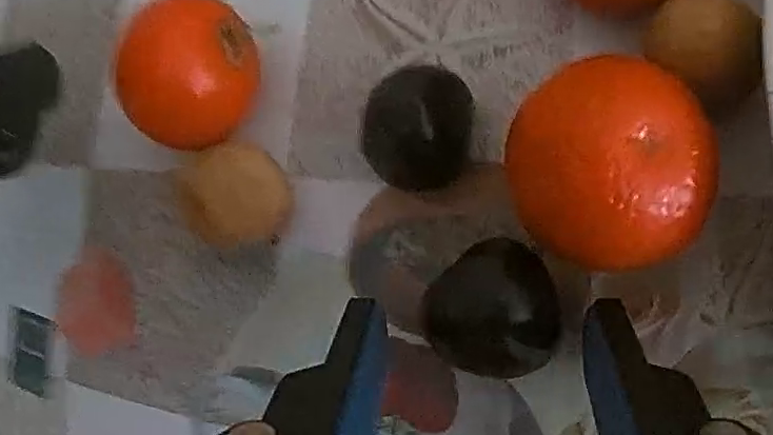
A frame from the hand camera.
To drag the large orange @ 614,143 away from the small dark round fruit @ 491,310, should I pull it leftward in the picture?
No
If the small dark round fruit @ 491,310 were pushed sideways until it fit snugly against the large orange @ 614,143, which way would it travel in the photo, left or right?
Right
